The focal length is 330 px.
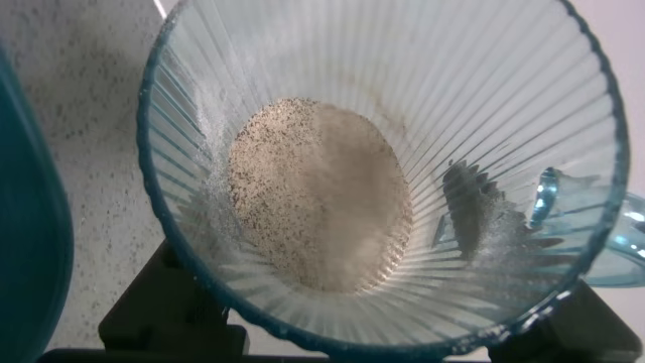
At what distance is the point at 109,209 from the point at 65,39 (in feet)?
0.37

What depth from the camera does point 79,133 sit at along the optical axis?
21.0 cm

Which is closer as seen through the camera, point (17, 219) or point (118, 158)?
point (17, 219)

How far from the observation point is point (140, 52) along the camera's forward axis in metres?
0.26

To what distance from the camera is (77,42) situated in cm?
21.0

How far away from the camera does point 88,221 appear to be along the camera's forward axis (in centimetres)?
21.5

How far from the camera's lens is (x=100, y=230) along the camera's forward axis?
0.736 feet

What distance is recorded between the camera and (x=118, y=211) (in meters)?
0.24

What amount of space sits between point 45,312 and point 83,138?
0.14m

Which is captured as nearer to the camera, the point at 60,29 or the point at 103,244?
the point at 60,29

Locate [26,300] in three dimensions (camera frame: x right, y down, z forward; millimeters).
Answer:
(-103, 41, 113)

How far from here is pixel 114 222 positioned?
235mm

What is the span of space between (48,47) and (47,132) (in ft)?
0.17

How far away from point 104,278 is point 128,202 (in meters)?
0.06

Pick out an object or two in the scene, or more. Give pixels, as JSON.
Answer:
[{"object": "cup", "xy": [484, 101]}]

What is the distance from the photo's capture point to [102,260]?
0.740ft

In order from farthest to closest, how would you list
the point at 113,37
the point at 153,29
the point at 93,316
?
the point at 153,29
the point at 113,37
the point at 93,316

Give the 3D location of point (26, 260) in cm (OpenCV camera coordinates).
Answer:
(-10.4, 2.7, 11.5)
